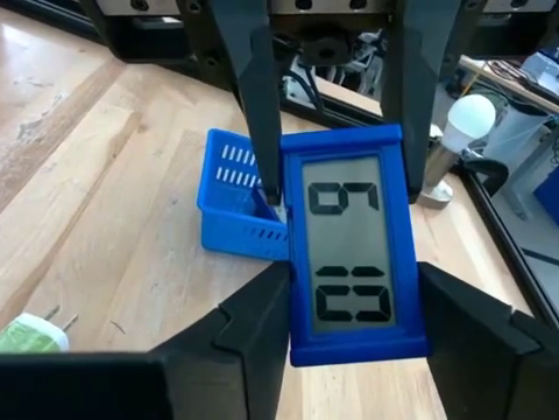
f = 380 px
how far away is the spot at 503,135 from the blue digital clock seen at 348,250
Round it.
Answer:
About 336 cm, straight-line.
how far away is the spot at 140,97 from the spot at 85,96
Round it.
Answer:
About 6 cm, straight-line.
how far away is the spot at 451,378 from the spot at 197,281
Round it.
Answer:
About 25 cm, straight-line.
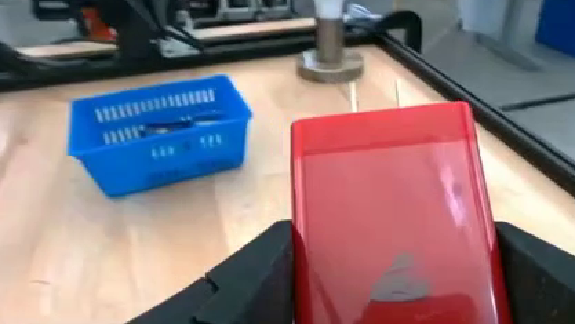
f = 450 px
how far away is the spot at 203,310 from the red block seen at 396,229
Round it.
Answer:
About 5 cm, straight-line.
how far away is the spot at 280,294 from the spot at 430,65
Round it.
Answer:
About 58 cm, straight-line.
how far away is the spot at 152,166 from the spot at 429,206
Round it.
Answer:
About 35 cm, straight-line.
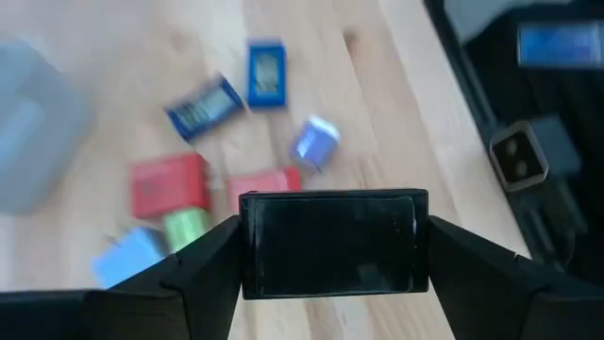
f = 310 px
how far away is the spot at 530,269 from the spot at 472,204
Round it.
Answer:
About 22 cm, straight-line.
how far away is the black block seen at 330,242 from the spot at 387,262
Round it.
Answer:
About 2 cm, straight-line.
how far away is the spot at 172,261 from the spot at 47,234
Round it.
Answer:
About 27 cm, straight-line.
